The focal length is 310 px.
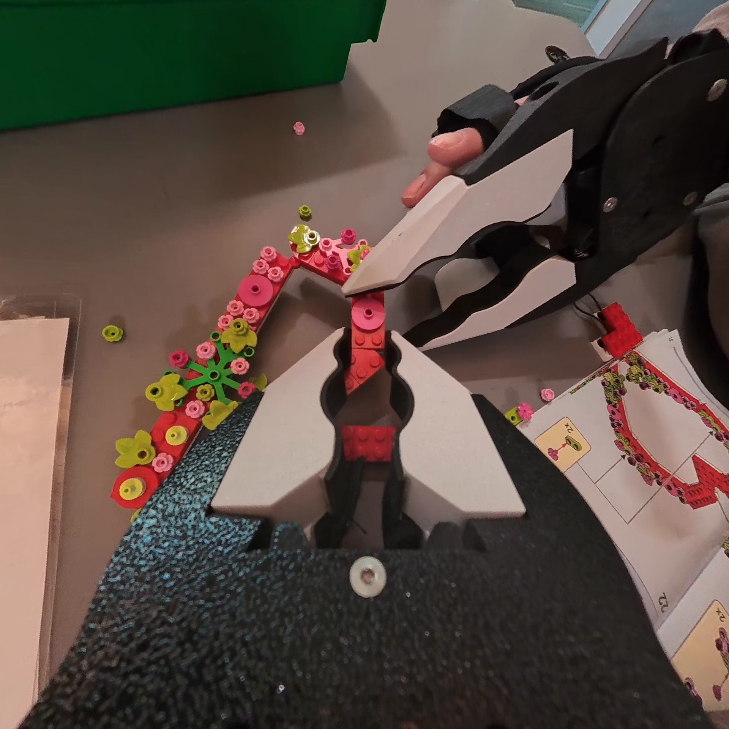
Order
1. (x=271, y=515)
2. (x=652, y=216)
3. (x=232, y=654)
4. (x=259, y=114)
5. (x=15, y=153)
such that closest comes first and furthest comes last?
(x=232, y=654) < (x=271, y=515) < (x=652, y=216) < (x=15, y=153) < (x=259, y=114)

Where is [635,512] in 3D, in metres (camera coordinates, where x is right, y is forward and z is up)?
(0.160, 0.180, -0.087)

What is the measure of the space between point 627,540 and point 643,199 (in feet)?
0.583

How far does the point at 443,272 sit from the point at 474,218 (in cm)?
7.3

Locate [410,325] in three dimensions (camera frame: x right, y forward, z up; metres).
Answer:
(0.028, 0.188, 0.024)

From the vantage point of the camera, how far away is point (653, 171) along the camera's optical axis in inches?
4.83

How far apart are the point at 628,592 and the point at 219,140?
0.887 feet

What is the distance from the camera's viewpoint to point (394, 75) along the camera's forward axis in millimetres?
257

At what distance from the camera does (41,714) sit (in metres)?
0.040

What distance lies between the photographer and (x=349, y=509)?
148 mm

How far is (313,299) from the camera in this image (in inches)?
7.00

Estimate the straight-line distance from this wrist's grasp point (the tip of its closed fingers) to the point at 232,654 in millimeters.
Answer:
125

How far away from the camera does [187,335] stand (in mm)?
155

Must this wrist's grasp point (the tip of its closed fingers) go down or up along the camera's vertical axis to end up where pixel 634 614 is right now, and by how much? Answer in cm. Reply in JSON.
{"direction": "down", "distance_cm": 5.5}

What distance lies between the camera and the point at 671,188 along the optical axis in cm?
13.0

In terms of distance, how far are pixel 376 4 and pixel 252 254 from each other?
7.29 inches

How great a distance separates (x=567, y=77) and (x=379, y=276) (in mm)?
91

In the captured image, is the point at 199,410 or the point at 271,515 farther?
the point at 199,410

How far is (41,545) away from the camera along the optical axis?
0.118m

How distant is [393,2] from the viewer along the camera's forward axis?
0.291m

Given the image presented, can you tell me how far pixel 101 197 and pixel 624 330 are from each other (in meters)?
0.336

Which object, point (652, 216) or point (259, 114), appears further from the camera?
point (259, 114)

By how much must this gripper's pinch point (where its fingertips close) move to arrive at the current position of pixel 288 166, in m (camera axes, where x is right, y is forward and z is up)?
(-0.050, 0.051, 0.116)

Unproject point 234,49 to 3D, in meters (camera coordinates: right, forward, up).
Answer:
(-0.078, 0.182, 0.187)

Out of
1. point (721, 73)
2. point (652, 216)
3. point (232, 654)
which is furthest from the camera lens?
point (652, 216)

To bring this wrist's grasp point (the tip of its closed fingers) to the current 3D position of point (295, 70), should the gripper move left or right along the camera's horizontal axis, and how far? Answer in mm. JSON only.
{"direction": "left", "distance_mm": 48}
